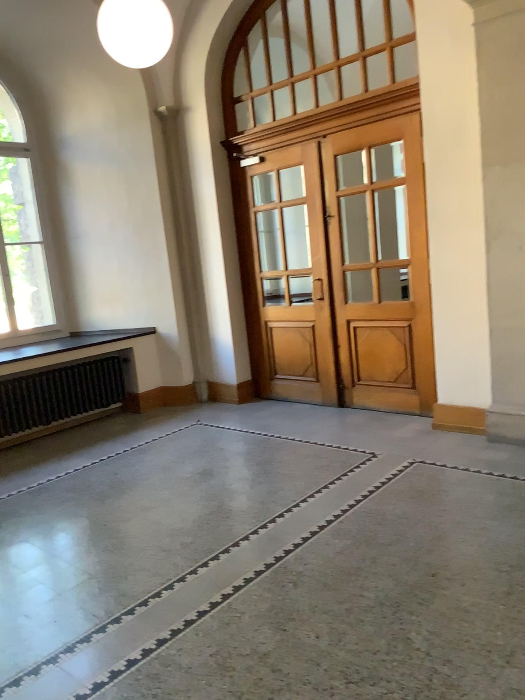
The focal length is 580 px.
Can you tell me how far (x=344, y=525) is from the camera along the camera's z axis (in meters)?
3.39

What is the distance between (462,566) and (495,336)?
2120 millimetres

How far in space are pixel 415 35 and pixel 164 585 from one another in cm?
435

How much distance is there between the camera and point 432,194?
4672mm

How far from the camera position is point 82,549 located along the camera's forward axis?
3398 millimetres

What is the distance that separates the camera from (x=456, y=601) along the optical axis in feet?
8.44

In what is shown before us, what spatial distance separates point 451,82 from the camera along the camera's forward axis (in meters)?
4.38

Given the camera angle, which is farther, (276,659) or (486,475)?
(486,475)

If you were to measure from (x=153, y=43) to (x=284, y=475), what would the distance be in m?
3.11

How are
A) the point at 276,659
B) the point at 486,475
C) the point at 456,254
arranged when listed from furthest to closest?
the point at 456,254
the point at 486,475
the point at 276,659

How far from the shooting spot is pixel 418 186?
490 cm

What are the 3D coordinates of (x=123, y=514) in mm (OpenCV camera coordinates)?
(-912, 1133, 3840)

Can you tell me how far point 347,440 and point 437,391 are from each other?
0.87 m

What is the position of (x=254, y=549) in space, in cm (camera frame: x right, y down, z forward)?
(-4, 114, 321)

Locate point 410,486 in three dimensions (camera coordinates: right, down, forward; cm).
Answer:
(98, 95, 381)

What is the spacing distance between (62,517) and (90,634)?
1402 millimetres

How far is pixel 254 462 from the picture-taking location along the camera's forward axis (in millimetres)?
4578

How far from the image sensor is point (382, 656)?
2.29 meters

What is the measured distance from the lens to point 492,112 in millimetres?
4137

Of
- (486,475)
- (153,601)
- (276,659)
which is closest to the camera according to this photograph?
(276,659)

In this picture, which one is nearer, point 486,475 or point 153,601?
point 153,601

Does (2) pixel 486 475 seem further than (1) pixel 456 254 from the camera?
No

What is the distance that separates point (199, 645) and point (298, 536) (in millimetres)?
994
